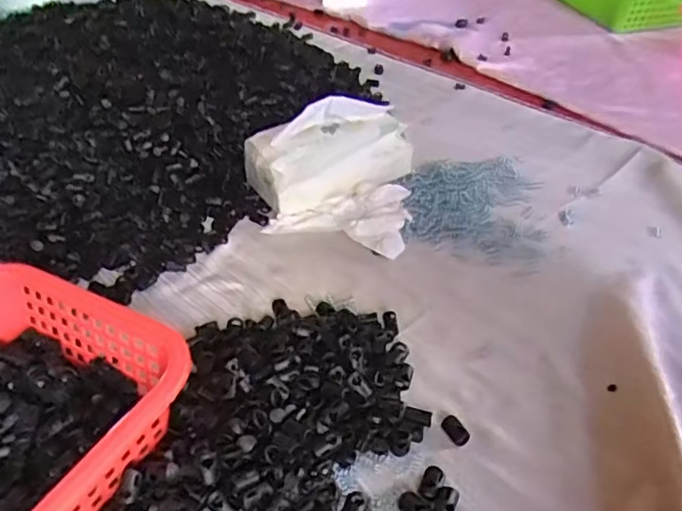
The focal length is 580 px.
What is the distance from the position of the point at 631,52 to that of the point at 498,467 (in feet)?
2.548

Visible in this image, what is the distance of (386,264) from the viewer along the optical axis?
1.771ft

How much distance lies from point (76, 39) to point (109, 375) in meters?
0.623

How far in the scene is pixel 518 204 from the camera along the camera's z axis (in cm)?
61.3

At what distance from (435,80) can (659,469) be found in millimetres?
622

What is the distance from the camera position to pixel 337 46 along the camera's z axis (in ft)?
3.068

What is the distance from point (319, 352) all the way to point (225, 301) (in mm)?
117

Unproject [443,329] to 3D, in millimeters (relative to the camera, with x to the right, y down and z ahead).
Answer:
(84, 61, 478)

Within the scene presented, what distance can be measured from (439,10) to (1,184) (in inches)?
30.80

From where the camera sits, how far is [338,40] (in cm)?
95.5

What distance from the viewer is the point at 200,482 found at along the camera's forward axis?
361 mm

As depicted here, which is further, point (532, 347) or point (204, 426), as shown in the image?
point (532, 347)

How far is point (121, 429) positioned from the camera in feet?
1.186

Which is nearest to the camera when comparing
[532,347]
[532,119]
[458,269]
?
[532,347]

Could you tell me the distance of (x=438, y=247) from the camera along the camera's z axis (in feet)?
1.837

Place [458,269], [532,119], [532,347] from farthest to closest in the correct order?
[532,119] → [458,269] → [532,347]

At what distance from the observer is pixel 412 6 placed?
1.055 m

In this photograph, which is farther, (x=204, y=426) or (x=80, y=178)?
(x=80, y=178)

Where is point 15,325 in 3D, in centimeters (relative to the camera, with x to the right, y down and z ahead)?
(-25.3, 5.5, 45.4)

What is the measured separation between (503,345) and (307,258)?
190 mm

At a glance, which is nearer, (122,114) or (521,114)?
(122,114)

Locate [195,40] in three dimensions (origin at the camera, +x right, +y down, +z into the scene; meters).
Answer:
(-0.224, -0.332, 0.902)

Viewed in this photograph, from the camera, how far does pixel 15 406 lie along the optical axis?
1.259ft
